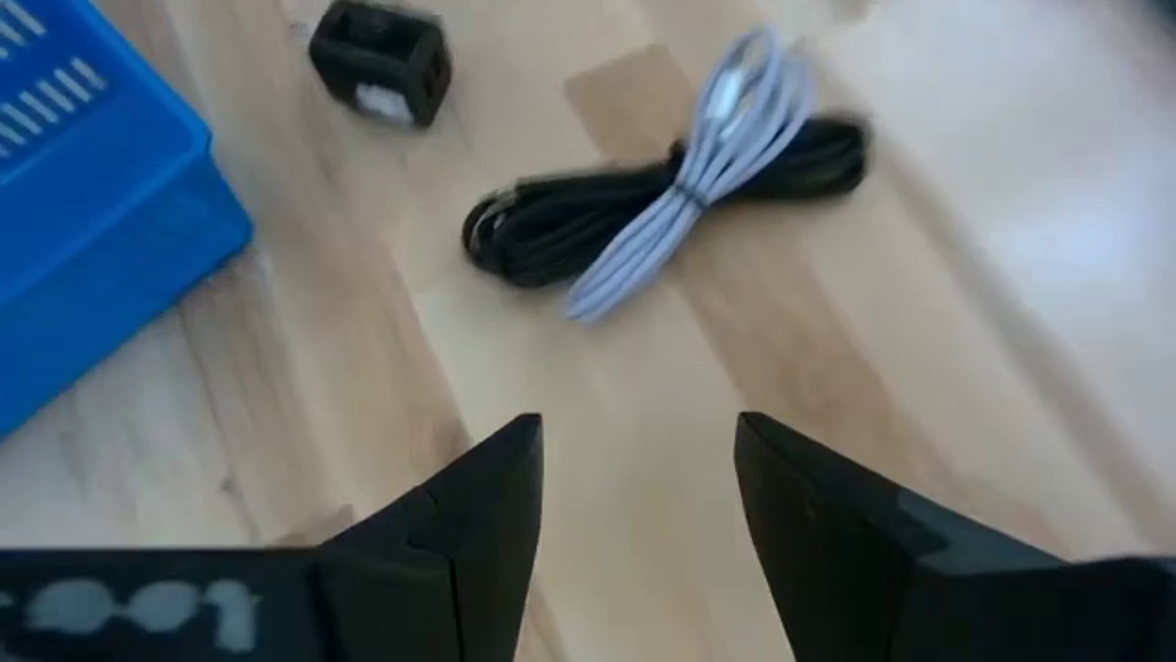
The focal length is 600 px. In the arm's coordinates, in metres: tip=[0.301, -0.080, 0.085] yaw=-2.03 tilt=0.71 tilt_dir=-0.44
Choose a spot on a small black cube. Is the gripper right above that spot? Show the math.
Small black cube: at (383, 67)
Where the gripper would land: (629, 495)
Offset right in the image ≈ -0.083 m
Offset up in the image ≈ 0.142 m
Image right, in the arm's axes = (cos(yaw), sin(yaw)) = (cos(-2.03), sin(-2.03)) = (-0.443, -0.896)
Image up, in the arm's axes = (-sin(yaw), cos(yaw)) = (0.896, -0.443)
Move = offset right · image right + offset up · image up = -0.083 · (-0.443, -0.896) + 0.142 · (0.896, -0.443) = (0.164, 0.011) m
Target = tip + move = (0.301, -0.080) + (0.164, 0.011) = (0.465, -0.069) m
Distance to move = √(0.164² + 0.011²) = 0.164 m
Lined up (within 0.02 m)? 0.164 ≥ 0.02, so no
